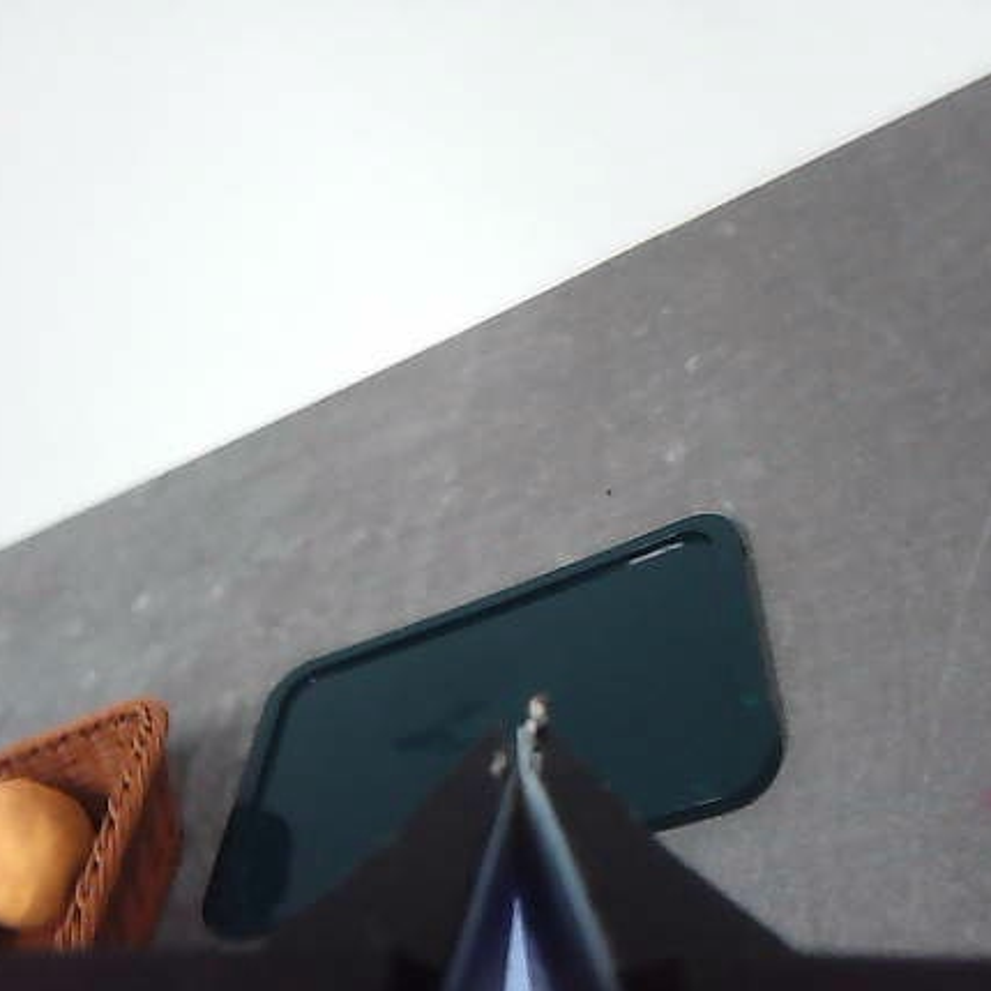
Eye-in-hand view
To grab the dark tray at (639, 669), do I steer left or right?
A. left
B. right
B
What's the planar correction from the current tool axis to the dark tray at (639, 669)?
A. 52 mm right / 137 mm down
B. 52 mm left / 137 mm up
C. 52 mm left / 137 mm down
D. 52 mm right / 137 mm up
A
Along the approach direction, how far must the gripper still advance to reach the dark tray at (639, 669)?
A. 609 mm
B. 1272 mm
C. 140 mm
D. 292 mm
D
